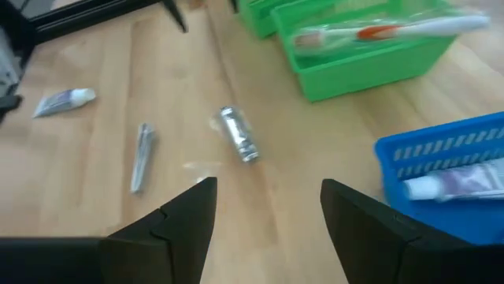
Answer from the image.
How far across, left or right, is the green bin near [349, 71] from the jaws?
Probably 0.078 meters right.
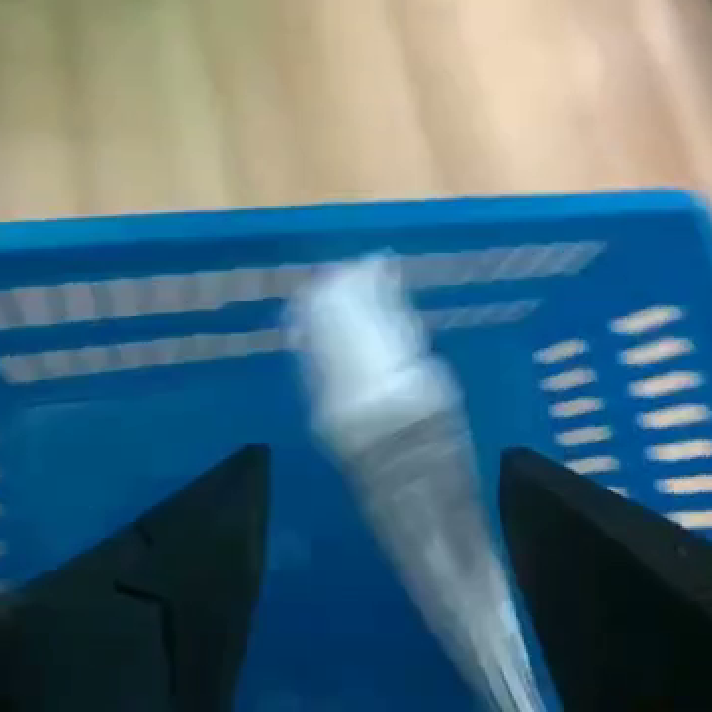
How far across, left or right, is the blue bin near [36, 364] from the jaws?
Probably 0.069 meters left.
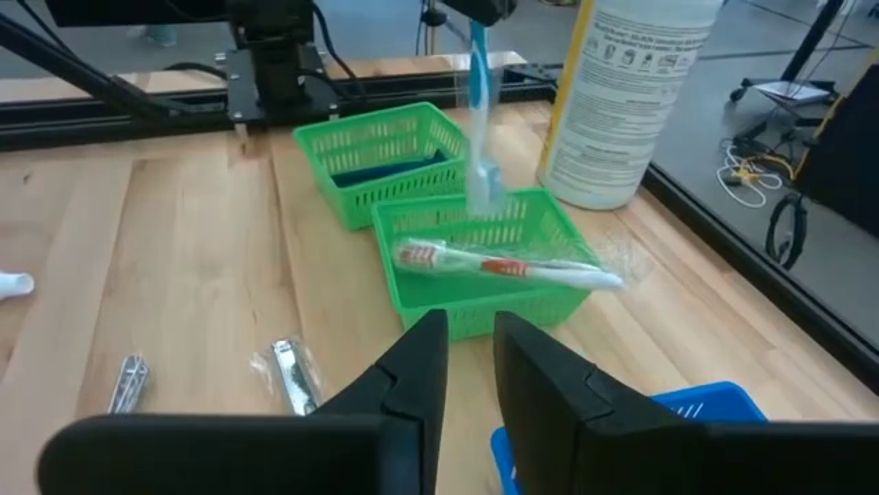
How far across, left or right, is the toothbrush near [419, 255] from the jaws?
Probably 0.023 meters left.
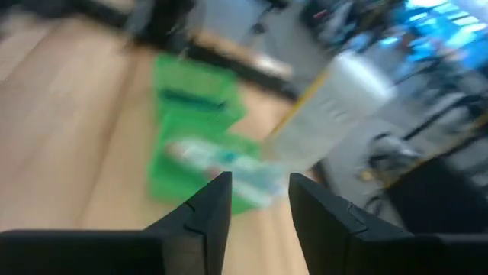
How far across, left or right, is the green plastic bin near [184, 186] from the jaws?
Probably 0.077 meters left.
